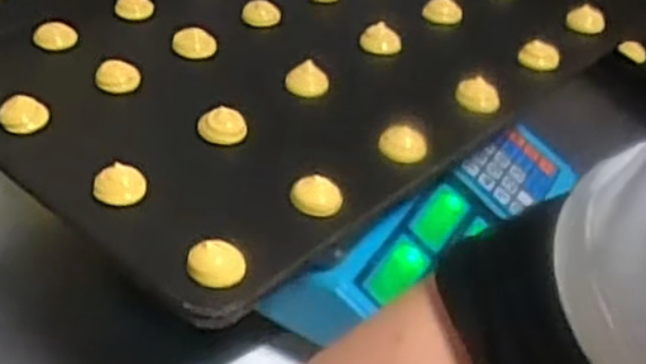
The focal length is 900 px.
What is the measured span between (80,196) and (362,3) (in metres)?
0.313

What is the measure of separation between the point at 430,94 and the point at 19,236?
0.369m

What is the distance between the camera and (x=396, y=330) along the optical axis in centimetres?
36.0

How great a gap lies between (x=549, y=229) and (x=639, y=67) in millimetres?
634

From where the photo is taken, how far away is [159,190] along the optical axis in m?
0.748

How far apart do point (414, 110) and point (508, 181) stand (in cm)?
10.6

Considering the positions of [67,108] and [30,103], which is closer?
[30,103]

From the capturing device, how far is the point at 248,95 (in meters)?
0.748

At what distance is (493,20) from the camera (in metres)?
0.848

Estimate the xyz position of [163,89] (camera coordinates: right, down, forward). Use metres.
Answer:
(-0.131, -0.076, 0.729)

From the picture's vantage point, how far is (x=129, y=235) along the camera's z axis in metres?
0.747

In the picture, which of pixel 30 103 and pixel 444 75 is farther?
pixel 444 75

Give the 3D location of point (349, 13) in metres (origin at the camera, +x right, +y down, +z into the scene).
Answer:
(0.024, -0.155, 0.823)

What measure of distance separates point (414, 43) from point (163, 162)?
9.43 inches

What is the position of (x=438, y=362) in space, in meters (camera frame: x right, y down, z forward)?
(0.043, 0.067, 0.354)

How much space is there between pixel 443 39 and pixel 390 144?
192 mm

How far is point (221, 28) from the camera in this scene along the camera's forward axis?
780 mm

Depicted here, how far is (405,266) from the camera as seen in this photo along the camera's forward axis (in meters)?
0.628

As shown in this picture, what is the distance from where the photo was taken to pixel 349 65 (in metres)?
0.759

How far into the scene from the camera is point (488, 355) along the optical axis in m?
0.393

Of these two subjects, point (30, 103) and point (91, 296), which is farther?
point (91, 296)
